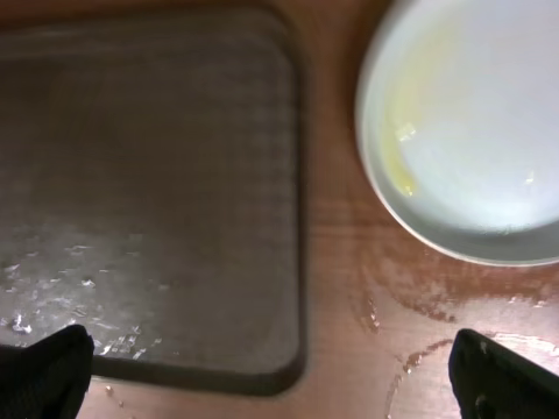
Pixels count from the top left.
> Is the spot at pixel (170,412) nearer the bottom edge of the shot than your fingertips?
Yes
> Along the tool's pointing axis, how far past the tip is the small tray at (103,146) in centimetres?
22.5 cm
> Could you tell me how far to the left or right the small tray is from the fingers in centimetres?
Left by 13.6 cm
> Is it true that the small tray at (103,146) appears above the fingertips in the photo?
Yes
